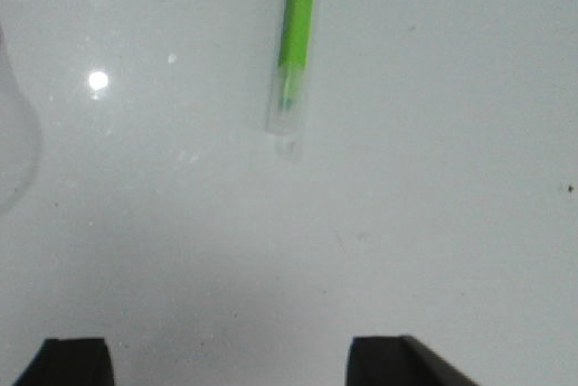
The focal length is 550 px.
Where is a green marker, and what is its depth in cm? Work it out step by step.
Position in the image: (283, 120)
Endpoints: (279, 53), (307, 56)
Apparent size = sqrt((307 - 279)^2 + (56 - 53)^2) = 28 px
Physical size ≈ 1.6 cm
Depth = focal length * physical size / apparent size = 550 * 1.6 / 28 = 31.4 cm
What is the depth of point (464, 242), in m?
0.296
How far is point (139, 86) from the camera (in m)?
0.319
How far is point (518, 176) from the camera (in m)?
0.307
